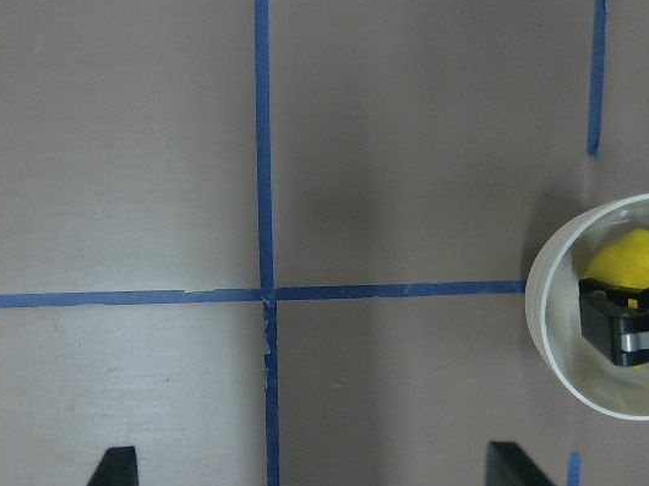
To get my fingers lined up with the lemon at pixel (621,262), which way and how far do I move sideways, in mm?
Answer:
Roughly 224 mm to the right.
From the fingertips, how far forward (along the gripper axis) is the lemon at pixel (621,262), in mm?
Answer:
The lemon at pixel (621,262) is 224 mm ahead.
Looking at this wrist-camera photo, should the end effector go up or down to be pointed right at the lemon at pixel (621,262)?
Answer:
Up.
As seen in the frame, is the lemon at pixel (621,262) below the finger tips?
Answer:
No.
